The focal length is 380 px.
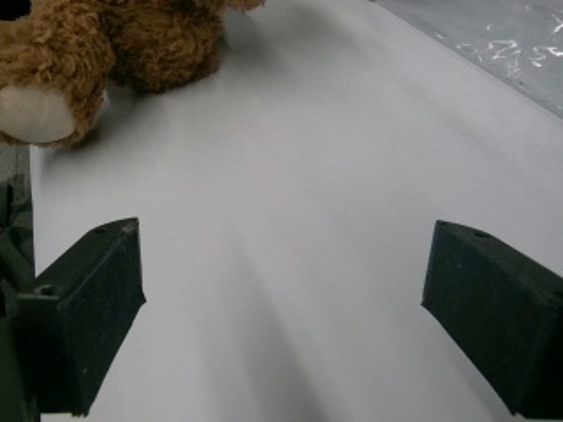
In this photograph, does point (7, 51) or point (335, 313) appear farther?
point (7, 51)

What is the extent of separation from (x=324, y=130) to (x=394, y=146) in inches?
1.69

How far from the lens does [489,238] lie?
0.090m

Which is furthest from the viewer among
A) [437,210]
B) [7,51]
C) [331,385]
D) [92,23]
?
[92,23]

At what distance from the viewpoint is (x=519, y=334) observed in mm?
73

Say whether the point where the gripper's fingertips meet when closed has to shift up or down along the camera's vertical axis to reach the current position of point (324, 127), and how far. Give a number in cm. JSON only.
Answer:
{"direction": "up", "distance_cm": 5.8}

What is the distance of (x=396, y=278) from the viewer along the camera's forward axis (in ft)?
0.559

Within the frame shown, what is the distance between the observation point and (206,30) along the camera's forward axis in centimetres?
27.4

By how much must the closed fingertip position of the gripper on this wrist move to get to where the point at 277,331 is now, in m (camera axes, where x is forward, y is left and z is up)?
(0.050, 0.000, -0.045)

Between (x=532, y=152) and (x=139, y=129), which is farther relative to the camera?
(x=139, y=129)

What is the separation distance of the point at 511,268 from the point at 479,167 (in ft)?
0.456

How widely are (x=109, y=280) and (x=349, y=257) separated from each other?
12.2 centimetres

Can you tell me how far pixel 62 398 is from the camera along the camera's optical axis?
6.5cm

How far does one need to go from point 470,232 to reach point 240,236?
12.3cm

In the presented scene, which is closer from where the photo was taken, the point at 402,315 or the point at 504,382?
the point at 504,382

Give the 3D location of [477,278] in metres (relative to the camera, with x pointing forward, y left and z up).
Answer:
(0.084, -0.041, -0.014)

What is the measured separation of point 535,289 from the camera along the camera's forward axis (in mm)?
70

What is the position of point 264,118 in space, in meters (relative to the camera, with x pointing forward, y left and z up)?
(0.254, 0.012, 0.061)

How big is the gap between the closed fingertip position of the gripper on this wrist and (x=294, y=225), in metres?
0.084

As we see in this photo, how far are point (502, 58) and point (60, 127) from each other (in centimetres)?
28.3

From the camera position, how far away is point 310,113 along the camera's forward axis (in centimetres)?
24.9

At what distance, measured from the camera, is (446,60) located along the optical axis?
26.0 cm

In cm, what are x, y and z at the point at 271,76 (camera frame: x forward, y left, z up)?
(28.3, 0.8, 10.0)

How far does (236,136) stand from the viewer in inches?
9.75

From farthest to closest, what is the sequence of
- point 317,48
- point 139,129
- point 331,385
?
point 317,48
point 139,129
point 331,385

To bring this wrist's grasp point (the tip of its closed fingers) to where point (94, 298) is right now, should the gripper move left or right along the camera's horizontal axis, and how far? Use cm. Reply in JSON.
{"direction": "left", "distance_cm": 3.4}

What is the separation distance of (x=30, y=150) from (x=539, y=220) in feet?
1.070
